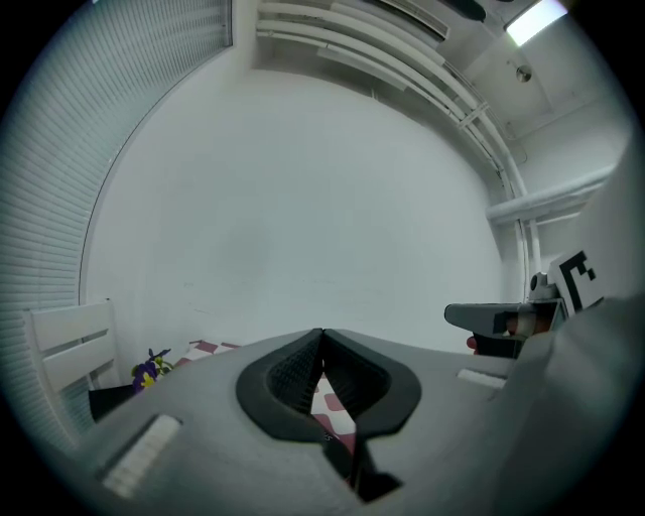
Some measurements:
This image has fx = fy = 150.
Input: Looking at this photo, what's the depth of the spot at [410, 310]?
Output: Looks like 0.72 metres.
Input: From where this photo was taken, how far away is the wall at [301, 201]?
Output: 0.64 metres.
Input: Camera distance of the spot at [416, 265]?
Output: Approximately 0.77 metres.
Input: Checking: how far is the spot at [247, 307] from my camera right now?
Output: Maybe 0.54 metres.
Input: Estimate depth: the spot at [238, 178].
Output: Approximately 0.58 metres.
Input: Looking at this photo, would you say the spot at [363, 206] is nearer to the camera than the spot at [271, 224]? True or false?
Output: false
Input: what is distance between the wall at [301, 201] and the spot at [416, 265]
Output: ~0.69 metres
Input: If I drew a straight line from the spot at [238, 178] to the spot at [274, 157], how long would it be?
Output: Just about 0.20 metres.
